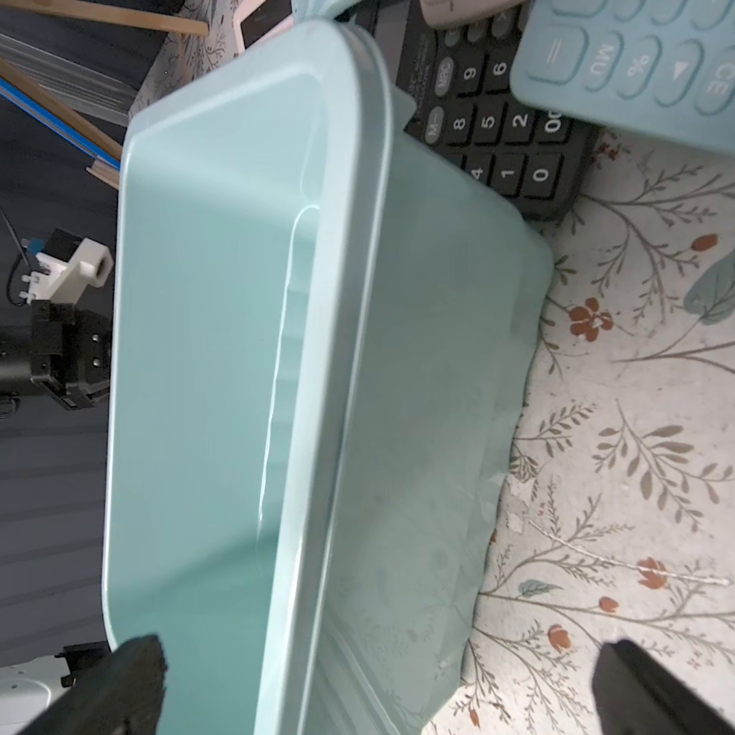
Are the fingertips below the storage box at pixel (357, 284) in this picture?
yes
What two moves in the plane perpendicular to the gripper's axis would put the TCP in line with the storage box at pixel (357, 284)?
0.8cm to the left, 6.1cm up
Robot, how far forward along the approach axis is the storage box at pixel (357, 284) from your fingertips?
5.1cm
